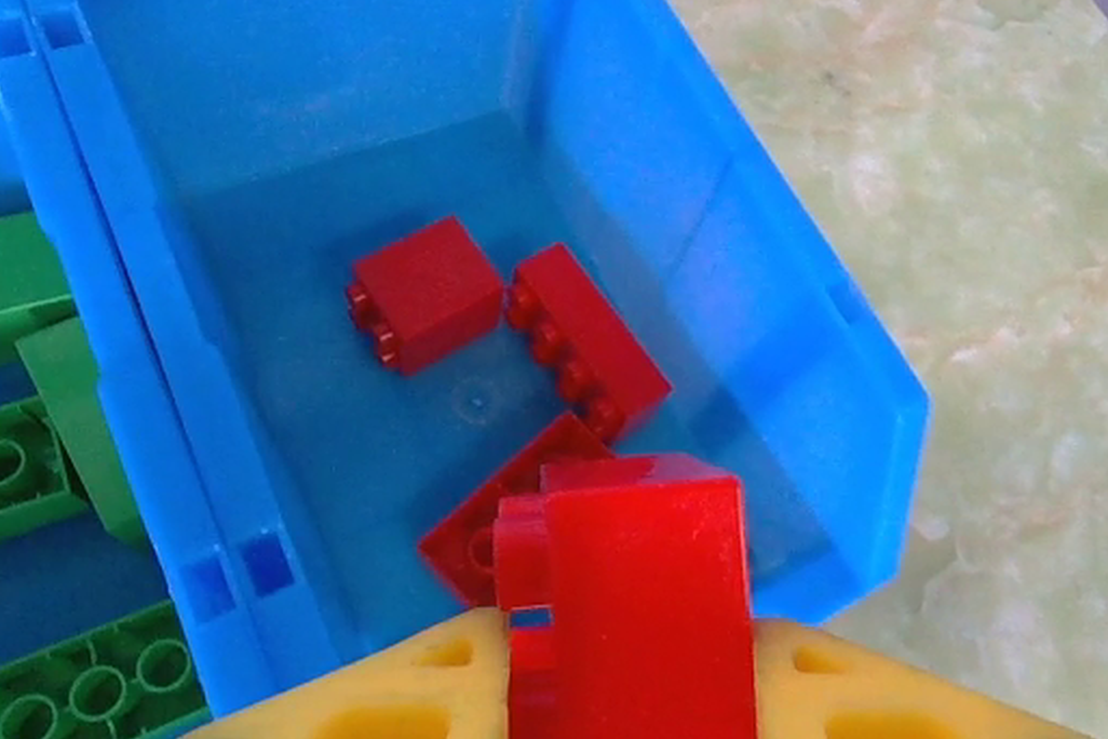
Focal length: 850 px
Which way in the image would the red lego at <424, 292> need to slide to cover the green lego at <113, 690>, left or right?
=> left
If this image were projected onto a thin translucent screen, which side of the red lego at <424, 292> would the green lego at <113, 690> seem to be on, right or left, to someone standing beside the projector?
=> left
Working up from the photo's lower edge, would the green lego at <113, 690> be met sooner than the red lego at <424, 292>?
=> yes
